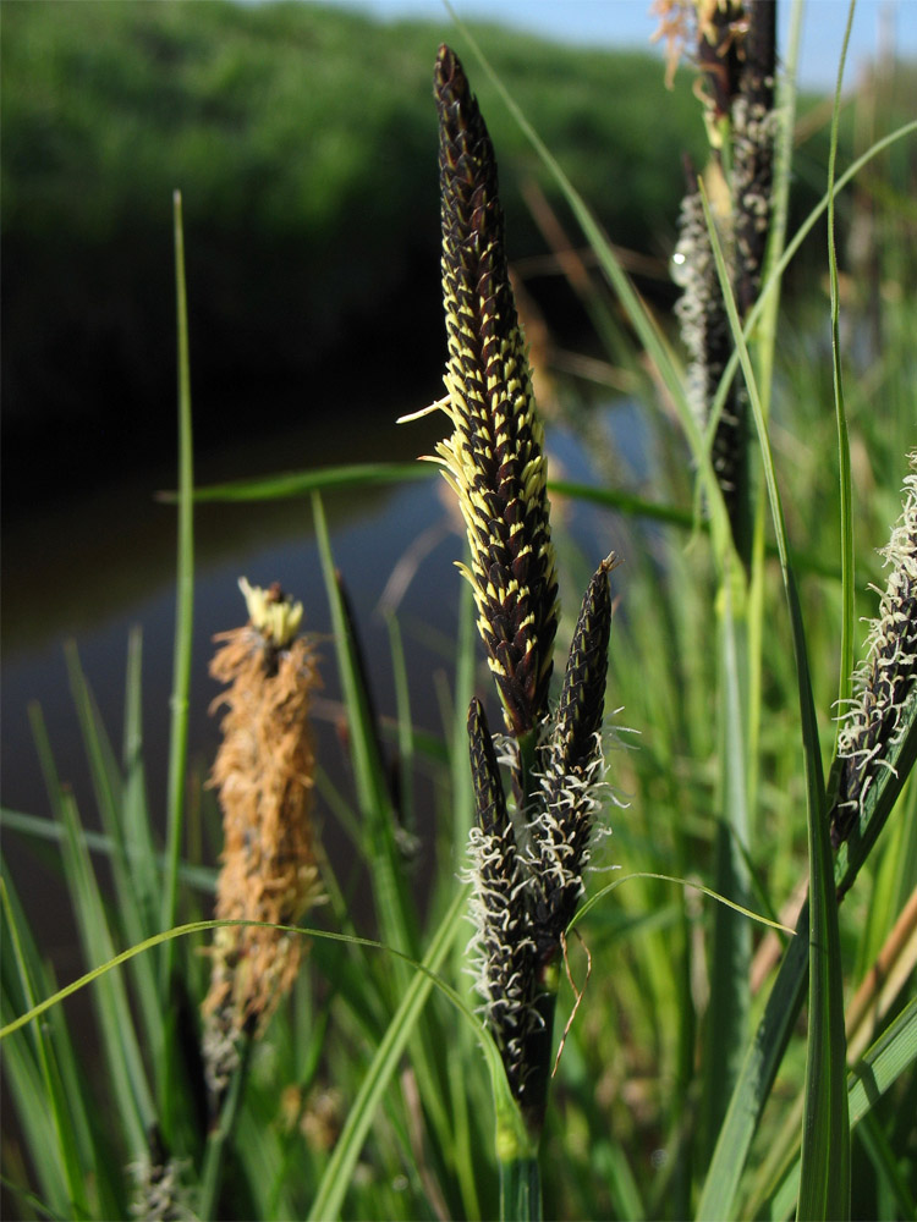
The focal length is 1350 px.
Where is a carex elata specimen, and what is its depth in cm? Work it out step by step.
Position in the image: (509, 618)
Opposite edges: (443, 47), (538, 1132)
Size in the image = sqrt((538 - 443)^2 + (1132 - 47)^2) = 1089 px
Real size: about 6.4 cm
Distance = focal length * real size / size in the image = 1350 * 6.4 / 1089 = 7.9 cm
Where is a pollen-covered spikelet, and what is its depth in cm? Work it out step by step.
Position in the image: (493, 413)
Opposite edges: (444, 47), (527, 731)
Size in the image = sqrt((527 - 444)^2 + (731 - 47)^2) = 689 px
Real size: about 3.9 cm
Distance = focal length * real size / size in the image = 1350 * 3.9 / 689 = 7.6 cm
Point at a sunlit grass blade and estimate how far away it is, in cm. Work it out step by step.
Position in the image: (184, 612)
Opposite edges: (165, 997), (177, 191)
Size in the image = sqrt((177 - 165)^2 + (997 - 191)^2) = 806 px
Real size: about 7.3 cm
Distance = focal length * real size / size in the image = 1350 * 7.3 / 806 = 12.2 cm
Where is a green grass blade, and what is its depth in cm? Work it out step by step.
Position in the image: (822, 881)
Opposite edges: (822, 1215), (847, 17)
Size in the image = sqrt((847 - 822)^2 + (1215 - 17)^2) = 1198 px
Real size: about 7.3 cm
Distance = focal length * real size / size in the image = 1350 * 7.3 / 1198 = 8.2 cm
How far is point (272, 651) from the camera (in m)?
0.116
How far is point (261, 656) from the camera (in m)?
0.116
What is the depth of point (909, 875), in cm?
12.0
